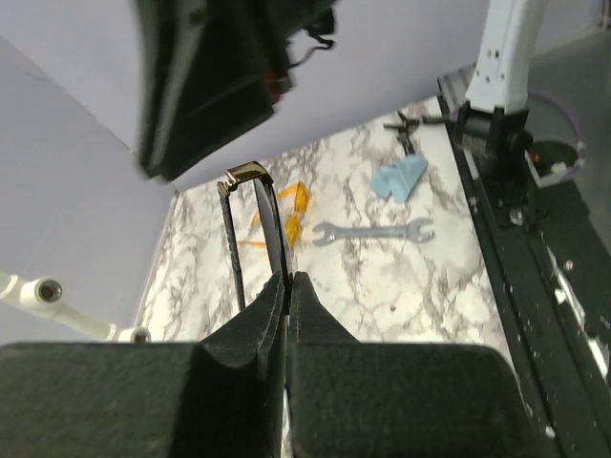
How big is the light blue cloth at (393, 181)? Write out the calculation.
Actual size ≈ 9.7 cm
Edge pixels: (383, 198), (410, 155)
Apparent size = √((410 − 383)² + (198 − 155)²) = 51 px
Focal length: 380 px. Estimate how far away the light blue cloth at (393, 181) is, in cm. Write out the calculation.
Distance from the camera = focal length × actual size ÷ apparent size = 380 × 9.7 ÷ 51 = 72.3 cm
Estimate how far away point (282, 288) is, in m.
0.123
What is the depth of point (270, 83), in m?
0.222
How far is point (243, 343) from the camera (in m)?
0.079
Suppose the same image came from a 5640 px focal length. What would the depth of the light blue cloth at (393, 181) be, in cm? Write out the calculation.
Distance from the camera = focal length × actual size ÷ apparent size = 5640 × 9.7 ÷ 51 = 1072.7 cm
